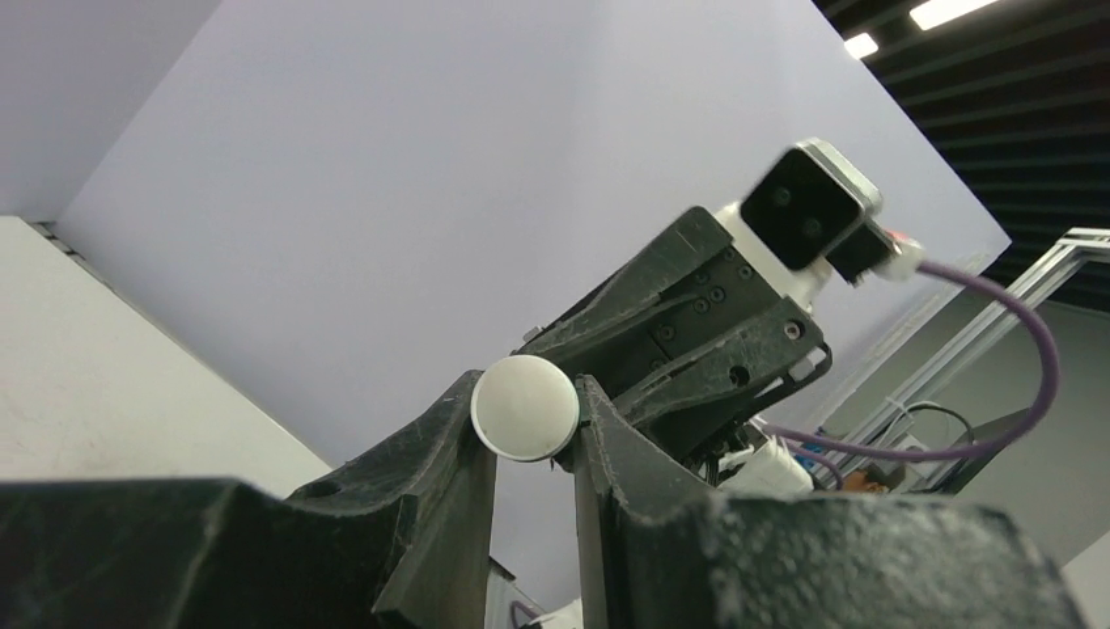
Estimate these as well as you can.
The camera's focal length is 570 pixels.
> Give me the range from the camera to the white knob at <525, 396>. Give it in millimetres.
111 millimetres or so.
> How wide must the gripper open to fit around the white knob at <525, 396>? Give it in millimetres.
Looks like 21 millimetres.
